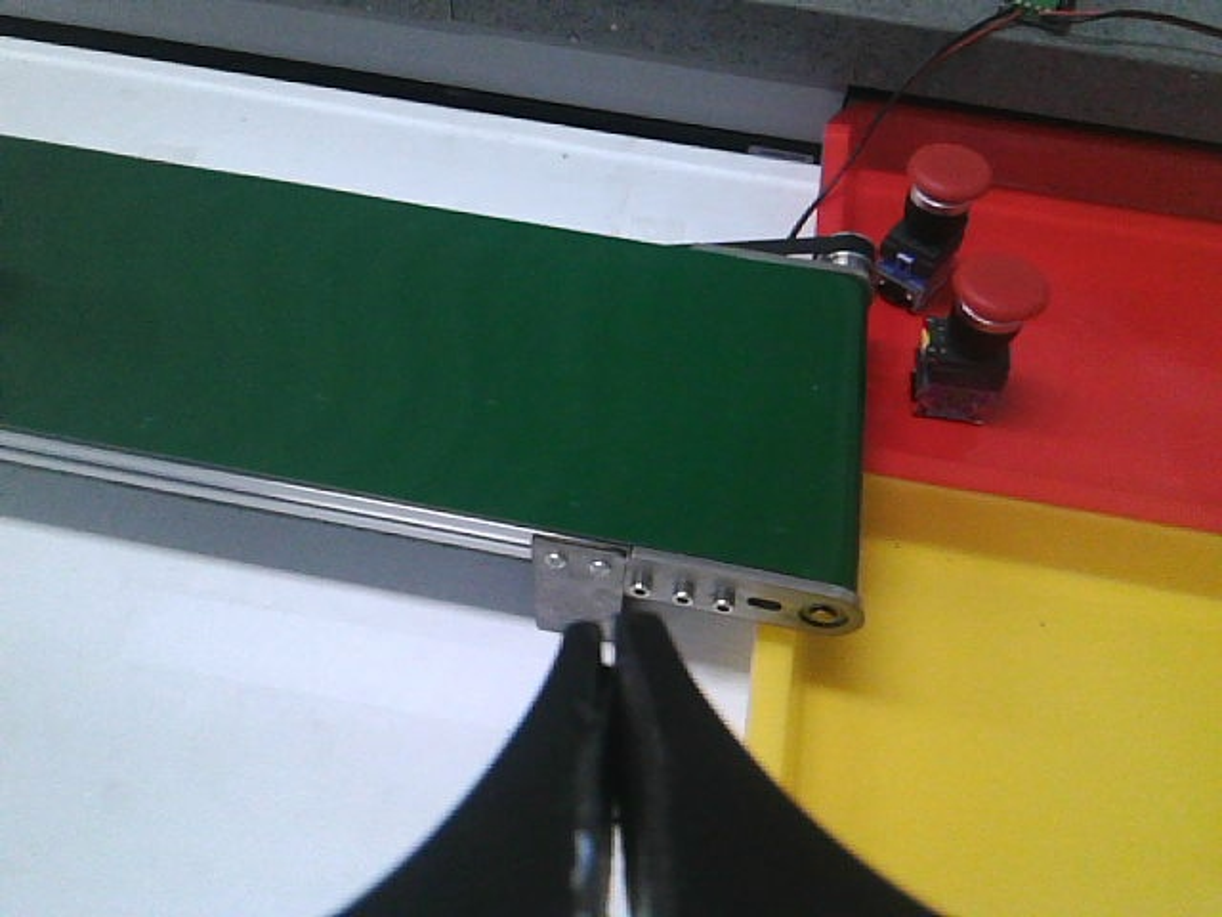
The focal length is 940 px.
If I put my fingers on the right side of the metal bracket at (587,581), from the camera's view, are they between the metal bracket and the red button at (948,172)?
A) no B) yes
B
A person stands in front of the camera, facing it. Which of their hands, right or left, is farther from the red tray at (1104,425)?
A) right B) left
A
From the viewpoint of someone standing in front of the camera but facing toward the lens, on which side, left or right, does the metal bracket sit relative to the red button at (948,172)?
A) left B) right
B
